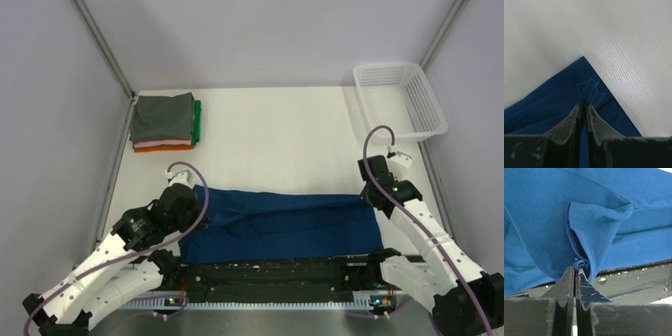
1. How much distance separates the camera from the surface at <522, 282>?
24.9 centimetres.
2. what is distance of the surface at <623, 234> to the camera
33.2 centimetres.
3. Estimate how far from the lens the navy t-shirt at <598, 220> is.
26.1 centimetres.
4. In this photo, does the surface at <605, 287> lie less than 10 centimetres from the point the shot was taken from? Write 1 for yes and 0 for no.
0
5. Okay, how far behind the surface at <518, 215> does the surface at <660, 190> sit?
11.5 centimetres.
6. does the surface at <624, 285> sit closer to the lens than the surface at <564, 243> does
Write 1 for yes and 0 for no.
0
